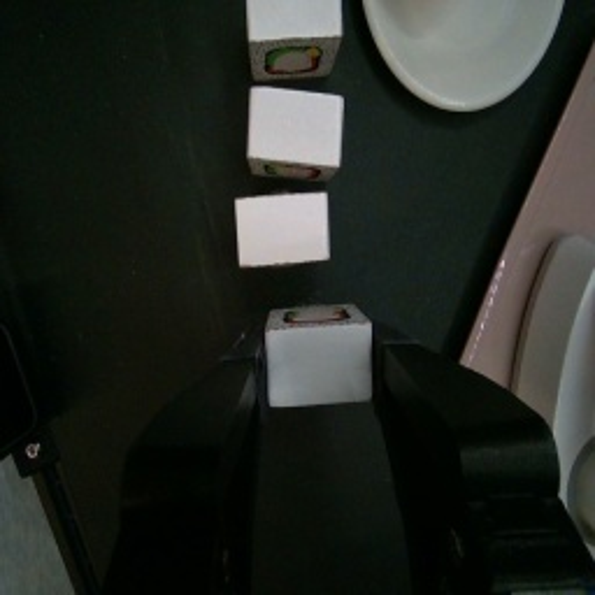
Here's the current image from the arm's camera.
What's the camera's distance to point (375, 440)? A rough figure will do. Answer in a sentence.
Answer:
The camera depth at point (375, 440) is 19 cm.
How far away does point (519, 208) sit from the point where this was shot? A rough figure will do. Answer in a sentence.
Answer:
The range from the camera to point (519, 208) is 19 cm.
Checking: how far is point (84, 335) from my camera right now? A rough figure will do. Answer in a sentence.
Answer:
Point (84, 335) appears at a camera distance of 18 cm.
In terms of distance to the camera, which is greater: point (558, 26) or point (561, 405)? Answer in a sentence.
Answer:
Between point (558, 26) and point (561, 405), the more distant from the lens is point (558, 26).
